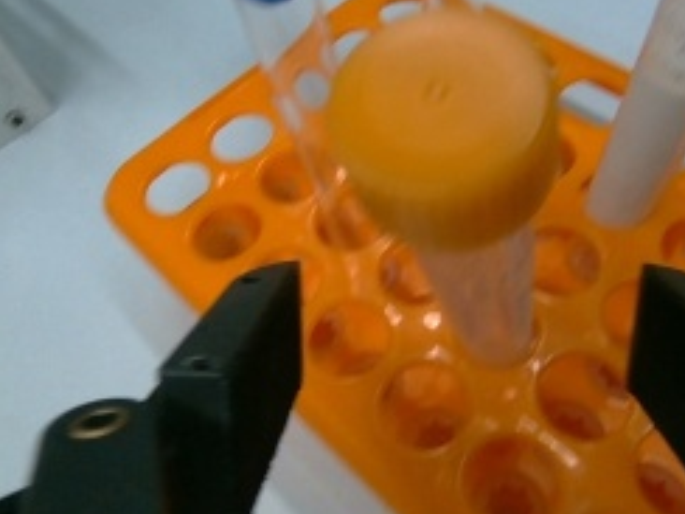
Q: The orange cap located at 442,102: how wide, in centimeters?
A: 1.9 cm
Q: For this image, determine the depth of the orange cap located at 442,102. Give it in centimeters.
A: 5.2 cm
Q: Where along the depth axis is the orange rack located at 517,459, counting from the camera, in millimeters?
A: 117 mm
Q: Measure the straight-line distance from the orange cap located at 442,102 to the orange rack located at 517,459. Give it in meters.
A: 0.085 m
